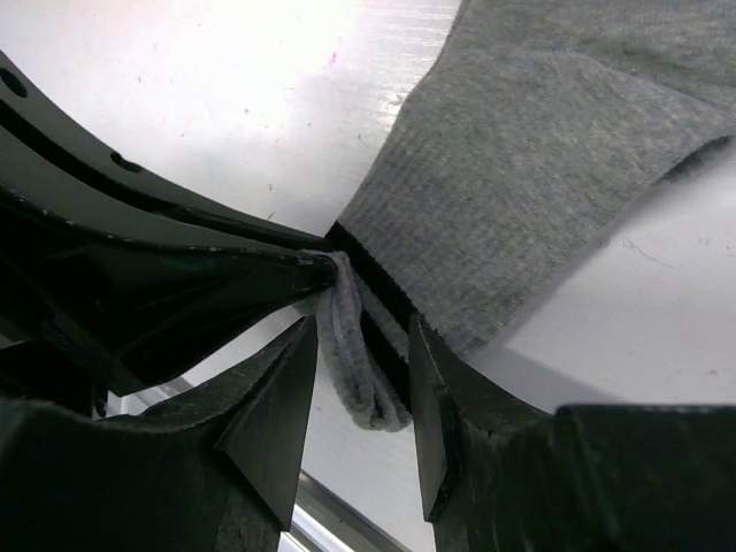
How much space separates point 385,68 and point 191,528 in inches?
6.60

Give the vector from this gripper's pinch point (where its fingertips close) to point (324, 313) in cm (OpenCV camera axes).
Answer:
(-1.5, -0.3, 2.7)

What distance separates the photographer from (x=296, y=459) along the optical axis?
0.386 feet

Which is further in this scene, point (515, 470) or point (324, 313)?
point (324, 313)

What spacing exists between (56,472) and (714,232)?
0.147 m

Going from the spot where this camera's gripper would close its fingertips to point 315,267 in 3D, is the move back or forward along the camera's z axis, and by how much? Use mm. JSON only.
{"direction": "forward", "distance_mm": 21}

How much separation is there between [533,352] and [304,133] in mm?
135

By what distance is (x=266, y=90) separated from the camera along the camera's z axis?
0.715ft

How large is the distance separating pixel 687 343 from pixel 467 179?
0.083 meters

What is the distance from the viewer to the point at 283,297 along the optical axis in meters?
0.172

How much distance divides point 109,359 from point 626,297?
16.0 cm

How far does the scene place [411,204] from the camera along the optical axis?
170mm

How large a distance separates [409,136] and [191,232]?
84 millimetres

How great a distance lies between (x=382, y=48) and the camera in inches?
7.05

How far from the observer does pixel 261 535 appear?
0.086 m

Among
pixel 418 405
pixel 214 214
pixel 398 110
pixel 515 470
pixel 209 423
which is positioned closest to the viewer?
pixel 515 470

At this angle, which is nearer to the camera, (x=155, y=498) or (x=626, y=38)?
(x=155, y=498)

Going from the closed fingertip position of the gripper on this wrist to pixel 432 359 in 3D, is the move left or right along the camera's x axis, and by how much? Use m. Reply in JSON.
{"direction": "right", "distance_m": 0.018}

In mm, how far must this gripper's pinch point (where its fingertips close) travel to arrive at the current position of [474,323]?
41

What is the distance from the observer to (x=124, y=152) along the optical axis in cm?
29.7

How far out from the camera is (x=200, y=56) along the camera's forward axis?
0.247 m

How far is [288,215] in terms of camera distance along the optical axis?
212mm

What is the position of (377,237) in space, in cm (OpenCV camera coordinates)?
(0.0, -1.4, 17.6)

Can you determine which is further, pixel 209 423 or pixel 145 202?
pixel 145 202

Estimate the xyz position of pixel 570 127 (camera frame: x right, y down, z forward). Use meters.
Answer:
(0.061, -0.046, 0.140)

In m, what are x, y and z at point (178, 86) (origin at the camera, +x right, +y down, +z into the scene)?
(-0.115, -0.108, 0.259)

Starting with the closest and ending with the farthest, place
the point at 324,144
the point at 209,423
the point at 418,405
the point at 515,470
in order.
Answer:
1. the point at 515,470
2. the point at 209,423
3. the point at 418,405
4. the point at 324,144
